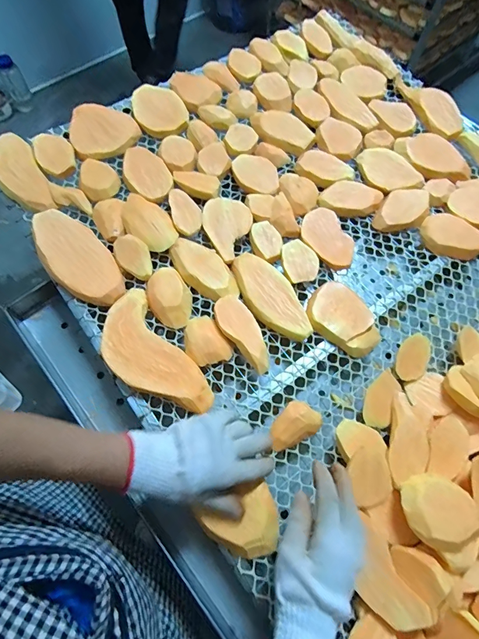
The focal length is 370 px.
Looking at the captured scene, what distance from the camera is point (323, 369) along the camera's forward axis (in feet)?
1.709

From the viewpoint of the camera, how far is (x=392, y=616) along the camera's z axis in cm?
38.9

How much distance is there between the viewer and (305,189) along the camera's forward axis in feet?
2.097

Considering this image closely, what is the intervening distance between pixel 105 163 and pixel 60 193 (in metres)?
0.089

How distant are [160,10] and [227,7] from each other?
72.9 centimetres

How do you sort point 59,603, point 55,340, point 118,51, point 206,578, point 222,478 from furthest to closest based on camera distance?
point 118,51 → point 55,340 → point 206,578 → point 222,478 → point 59,603

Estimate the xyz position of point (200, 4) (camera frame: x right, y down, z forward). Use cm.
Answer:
(-22.2, -177.6, 211.5)

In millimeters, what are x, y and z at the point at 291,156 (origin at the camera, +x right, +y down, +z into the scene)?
(94, -295, 678)

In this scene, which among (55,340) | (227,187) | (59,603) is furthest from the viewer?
(227,187)

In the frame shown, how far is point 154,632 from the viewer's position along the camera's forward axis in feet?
1.146

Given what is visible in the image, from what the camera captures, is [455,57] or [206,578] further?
[455,57]

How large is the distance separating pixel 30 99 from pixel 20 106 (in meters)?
0.064

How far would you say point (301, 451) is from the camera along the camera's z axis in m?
0.491

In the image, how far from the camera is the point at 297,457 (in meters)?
0.485

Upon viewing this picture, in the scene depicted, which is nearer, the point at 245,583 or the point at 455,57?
the point at 245,583

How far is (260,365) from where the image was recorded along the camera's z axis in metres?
0.512

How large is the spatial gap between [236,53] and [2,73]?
1575 millimetres

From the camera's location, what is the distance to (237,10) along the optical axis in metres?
2.210

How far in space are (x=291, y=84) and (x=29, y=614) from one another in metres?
0.841

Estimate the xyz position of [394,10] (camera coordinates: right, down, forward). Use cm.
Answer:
(62.5, -124.2, 150.7)

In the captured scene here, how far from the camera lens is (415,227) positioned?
23.90 inches

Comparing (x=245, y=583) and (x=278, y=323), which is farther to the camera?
(x=278, y=323)

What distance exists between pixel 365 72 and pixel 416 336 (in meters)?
0.554
